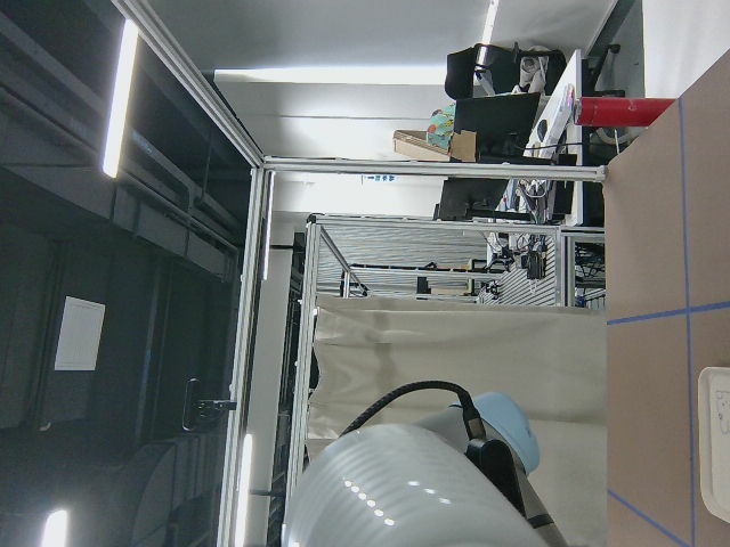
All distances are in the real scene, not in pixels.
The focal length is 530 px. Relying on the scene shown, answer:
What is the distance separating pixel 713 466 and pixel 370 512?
0.832m

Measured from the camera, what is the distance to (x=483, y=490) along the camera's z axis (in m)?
0.211

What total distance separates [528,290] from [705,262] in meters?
1.479

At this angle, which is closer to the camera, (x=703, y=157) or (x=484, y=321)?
(x=703, y=157)

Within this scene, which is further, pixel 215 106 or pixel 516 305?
pixel 516 305

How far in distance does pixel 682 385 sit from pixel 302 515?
0.908 meters

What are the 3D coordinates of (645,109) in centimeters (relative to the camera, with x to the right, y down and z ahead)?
(62.3, -36.3, 117.7)

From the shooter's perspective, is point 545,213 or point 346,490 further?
point 545,213

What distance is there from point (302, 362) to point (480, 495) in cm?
178.1

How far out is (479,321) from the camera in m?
1.897

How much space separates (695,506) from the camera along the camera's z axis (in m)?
0.859

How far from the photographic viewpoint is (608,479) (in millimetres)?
1247

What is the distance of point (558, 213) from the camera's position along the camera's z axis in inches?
80.34

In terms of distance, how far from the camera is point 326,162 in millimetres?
1435

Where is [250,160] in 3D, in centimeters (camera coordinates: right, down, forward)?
(-29.8, -28.8, 135.7)

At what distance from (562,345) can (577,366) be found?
8.5 centimetres

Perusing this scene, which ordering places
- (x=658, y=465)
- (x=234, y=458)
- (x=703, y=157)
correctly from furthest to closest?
(x=234, y=458) → (x=658, y=465) → (x=703, y=157)

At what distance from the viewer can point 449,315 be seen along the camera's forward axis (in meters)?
1.914

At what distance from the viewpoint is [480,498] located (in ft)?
0.669

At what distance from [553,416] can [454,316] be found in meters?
0.482

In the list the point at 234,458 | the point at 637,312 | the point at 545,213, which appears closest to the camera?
the point at 637,312

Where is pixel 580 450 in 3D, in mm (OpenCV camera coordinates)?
(730, 612, 1802)

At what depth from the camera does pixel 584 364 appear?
6.016 feet
